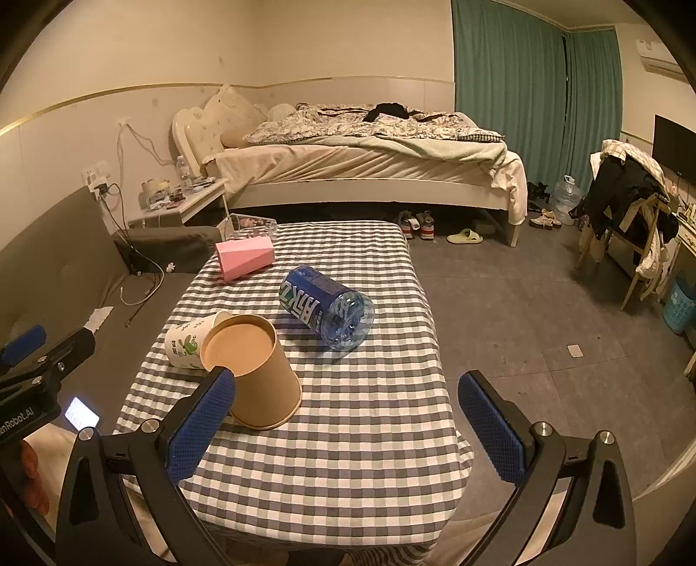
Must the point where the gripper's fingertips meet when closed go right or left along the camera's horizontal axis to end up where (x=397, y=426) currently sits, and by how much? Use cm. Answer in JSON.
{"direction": "right", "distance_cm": 4.7}

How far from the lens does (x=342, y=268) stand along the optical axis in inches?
17.87

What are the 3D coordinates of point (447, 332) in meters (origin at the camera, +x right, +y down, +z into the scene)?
(0.389, 0.160, 1.000)

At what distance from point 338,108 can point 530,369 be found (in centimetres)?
231.1

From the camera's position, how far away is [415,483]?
0.188 metres

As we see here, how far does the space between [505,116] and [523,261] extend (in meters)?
2.088

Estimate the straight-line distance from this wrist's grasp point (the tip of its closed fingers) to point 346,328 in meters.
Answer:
0.173

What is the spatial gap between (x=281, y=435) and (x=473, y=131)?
1.648 meters

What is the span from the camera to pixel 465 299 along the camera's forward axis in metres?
1.150

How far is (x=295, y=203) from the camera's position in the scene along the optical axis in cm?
162.1

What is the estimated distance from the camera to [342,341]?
1.031 ft

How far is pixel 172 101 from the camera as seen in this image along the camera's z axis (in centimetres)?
108.2

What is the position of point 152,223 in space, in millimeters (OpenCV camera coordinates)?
(-918, -322, 988)

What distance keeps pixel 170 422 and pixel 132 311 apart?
0.919 metres

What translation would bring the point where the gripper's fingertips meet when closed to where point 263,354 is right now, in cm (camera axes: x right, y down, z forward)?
(-7.4, 1.7, 8.9)

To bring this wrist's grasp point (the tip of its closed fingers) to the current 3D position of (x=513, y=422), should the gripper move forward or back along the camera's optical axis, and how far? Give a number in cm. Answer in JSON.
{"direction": "back", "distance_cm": 6.3}

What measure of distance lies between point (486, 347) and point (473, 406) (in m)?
0.979

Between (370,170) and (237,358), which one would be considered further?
(370,170)

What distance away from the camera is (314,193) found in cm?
143.5

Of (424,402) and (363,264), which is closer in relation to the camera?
(424,402)

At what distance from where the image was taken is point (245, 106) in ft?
6.099

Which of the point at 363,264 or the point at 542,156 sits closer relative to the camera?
the point at 363,264

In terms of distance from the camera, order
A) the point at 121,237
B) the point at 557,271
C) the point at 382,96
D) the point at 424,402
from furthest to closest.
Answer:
the point at 382,96
the point at 557,271
the point at 121,237
the point at 424,402

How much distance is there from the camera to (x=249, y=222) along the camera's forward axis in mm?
493

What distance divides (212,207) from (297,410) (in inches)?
57.00

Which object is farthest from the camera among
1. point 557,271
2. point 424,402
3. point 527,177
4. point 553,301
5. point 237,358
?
point 527,177

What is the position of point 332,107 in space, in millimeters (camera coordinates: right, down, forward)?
(-133, -1598, 1934)
